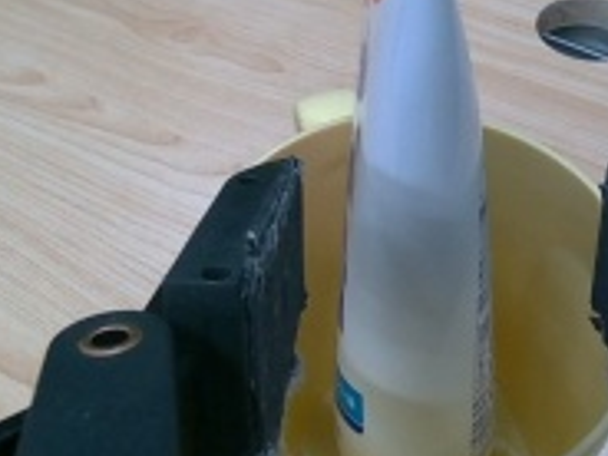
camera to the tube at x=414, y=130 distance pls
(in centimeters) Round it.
about 11 cm
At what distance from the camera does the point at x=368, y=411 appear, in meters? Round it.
about 0.15 m
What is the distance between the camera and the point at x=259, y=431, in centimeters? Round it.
about 8 cm
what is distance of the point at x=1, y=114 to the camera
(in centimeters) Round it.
about 33 cm
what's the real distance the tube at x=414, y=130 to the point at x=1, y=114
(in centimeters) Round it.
about 27 cm
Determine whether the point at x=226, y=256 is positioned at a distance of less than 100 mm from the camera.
yes
